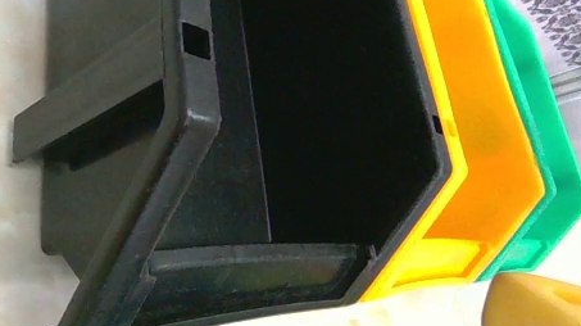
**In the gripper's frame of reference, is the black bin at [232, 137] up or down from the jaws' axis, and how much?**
3.2 centimeters down

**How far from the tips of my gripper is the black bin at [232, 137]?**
12.2 centimeters

